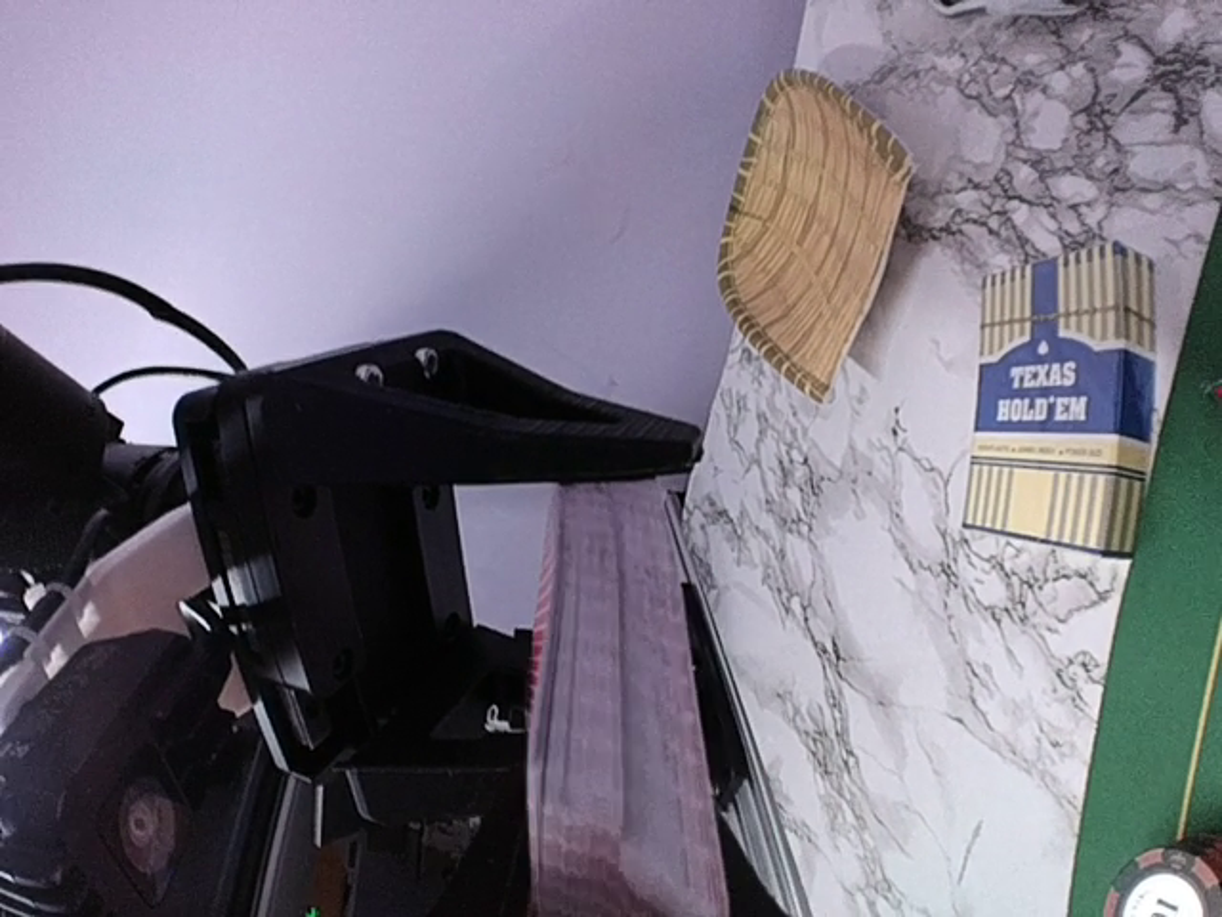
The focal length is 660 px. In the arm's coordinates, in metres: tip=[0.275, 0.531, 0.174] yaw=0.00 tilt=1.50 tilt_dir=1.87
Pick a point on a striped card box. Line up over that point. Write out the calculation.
Striped card box: at (1066, 329)
Going straight down, the gripper lands at: (602, 787)
Offset right in the image: about 0.050 m
Offset up in the image: about 0.110 m
Image right, in the arm's axes = (cos(yaw), sin(yaw)) = (cos(0.00), sin(0.00)) = (1.000, 0.000)
Image up, in the arm's axes = (-sin(yaw), cos(yaw)) = (0.000, 1.000)
Move = offset right * image right + offset up * image up = 0.050 * (1.000, 0.000) + 0.110 * (0.000, 1.000) = (0.050, 0.110) m
Target = tip + move = (0.275, 0.531) + (0.050, 0.110) = (0.325, 0.641) m
Length of the move = sqrt(0.050^2 + 0.110^2) = 0.121 m
Already lined up (within 0.02 m)? 0.121 >= 0.02, so no
